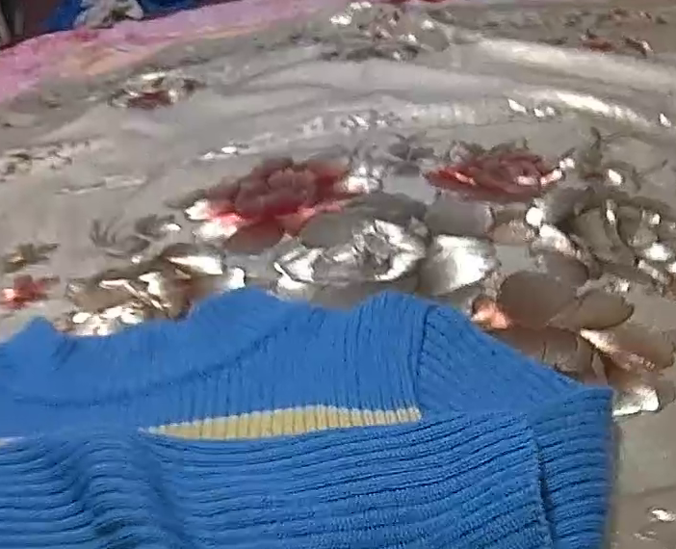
Depth to the shiny floral bedspread at [516, 230], please.
359mm

How far from point [373, 485] is the shiny floral bedspread at [516, 230]?
210mm

Need depth of point [48, 533] from the camera.
195mm

Has point [230, 263] got more than 270mm of space between it and the camera? (yes/no)
Yes

Can you measure point [230, 263] to point [502, 70]?
303mm

Is point [453, 196] in front of point [373, 485], as seen from the camera? (yes/no)
No

Tell me the distance from the viewpoint to point [605, 13].
700mm

